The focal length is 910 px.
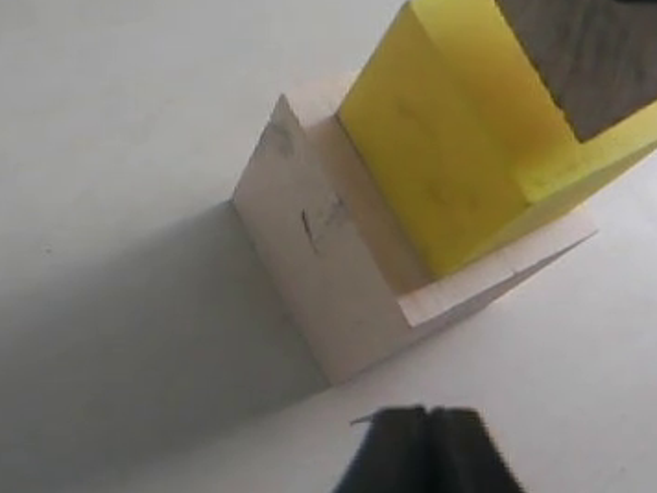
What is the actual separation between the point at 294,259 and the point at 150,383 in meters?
0.062

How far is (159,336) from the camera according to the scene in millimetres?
317

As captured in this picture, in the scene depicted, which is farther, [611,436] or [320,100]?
[611,436]

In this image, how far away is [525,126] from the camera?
8.61 inches

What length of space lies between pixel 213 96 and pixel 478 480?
282mm

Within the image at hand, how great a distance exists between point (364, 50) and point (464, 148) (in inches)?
6.77

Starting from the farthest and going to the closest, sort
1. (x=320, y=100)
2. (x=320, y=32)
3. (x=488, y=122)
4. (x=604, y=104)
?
1. (x=320, y=32)
2. (x=320, y=100)
3. (x=488, y=122)
4. (x=604, y=104)

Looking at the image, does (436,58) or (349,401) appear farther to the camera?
(349,401)

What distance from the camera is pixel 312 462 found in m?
0.315

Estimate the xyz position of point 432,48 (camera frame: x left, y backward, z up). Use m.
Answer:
(-0.026, -0.221, 0.049)

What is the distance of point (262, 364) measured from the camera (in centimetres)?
32.3

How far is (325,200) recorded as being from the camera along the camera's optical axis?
0.901 ft

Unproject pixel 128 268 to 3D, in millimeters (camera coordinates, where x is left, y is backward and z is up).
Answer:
(68, -322, -8)

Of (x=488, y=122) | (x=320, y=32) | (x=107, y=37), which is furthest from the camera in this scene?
(x=320, y=32)

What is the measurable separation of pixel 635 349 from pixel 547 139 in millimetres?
183

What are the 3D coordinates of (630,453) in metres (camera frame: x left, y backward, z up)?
(-0.120, -0.353, -0.082)

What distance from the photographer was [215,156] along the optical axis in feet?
1.141

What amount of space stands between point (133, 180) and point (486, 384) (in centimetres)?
15.1

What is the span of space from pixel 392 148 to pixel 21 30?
164mm

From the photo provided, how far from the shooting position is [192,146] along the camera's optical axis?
0.347 metres

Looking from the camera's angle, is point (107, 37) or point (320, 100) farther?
point (107, 37)

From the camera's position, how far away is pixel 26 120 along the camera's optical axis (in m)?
0.332

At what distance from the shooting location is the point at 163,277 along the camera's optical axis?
12.78 inches
